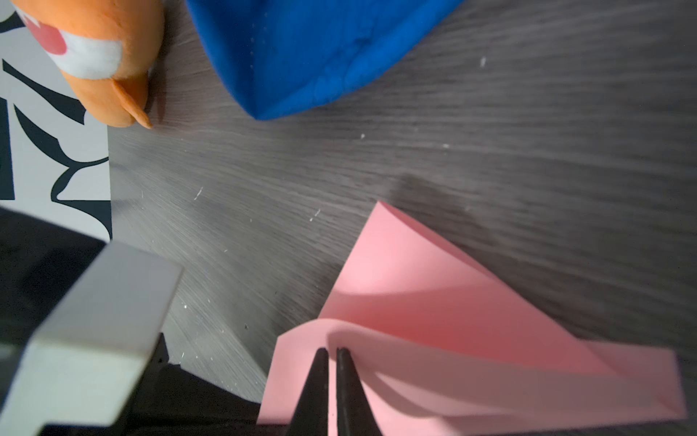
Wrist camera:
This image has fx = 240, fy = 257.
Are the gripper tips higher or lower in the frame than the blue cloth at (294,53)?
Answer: lower
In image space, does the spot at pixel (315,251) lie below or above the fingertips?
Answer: above
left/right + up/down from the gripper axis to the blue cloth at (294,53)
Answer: 1.2 cm left / 9.8 cm up
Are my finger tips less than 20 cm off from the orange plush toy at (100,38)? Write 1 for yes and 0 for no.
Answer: 0
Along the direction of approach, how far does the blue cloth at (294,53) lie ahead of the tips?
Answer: 3.9 cm
